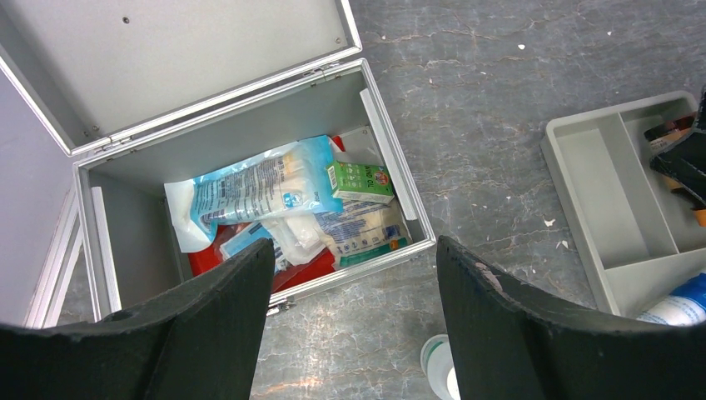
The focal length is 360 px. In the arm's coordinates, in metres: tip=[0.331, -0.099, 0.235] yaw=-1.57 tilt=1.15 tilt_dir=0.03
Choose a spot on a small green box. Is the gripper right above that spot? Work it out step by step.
Small green box: at (360, 181)
Spot straight below the gripper: (366, 267)
Offset right in the picture ≈ -0.008 m
Offset up in the picture ≈ 0.086 m
Picture right, in the arm's axes = (cos(yaw), sin(yaw)) = (cos(-1.57), sin(-1.57)) = (0.001, -1.000)
Picture up, in the arm's axes = (-sin(yaw), cos(yaw)) = (1.000, 0.001)
Move = offset right × picture right + offset up × picture up = -0.008 × (0.001, -1.000) + 0.086 × (1.000, 0.001) = (0.086, 0.008) m
Goal = tip + move = (0.331, -0.099) + (0.086, 0.008) = (0.417, -0.091) m
Length of the move = √(0.086² + 0.008²) = 0.086 m
Lined up (within 0.02 m)? 0.086 ≥ 0.02, so no
